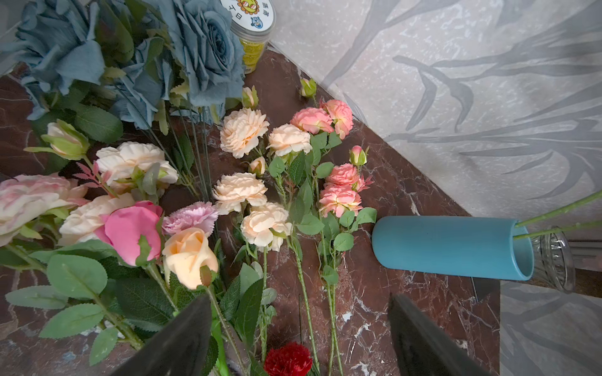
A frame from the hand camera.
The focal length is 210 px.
Q: Along the gripper's forward direction, how far do the fingertips have left to the vase at <454, 246>? No need to be exact.
A: Approx. 172mm.
Q: Looking at this photo, what's the depth of the red carnation? No need to be exact.
A: Approx. 272mm.
Q: Test item: indicate whether the red carnation is located left or right of the gripper.
A: Left.
Q: Could you work out how far sideways the hand needs to shift to line up with the vase at <454, 246>? No need to be exact.
A: 224mm to the right.
Q: Right or left: which way to slide the gripper toward the round sunflower-labelled jar?
A: Left.
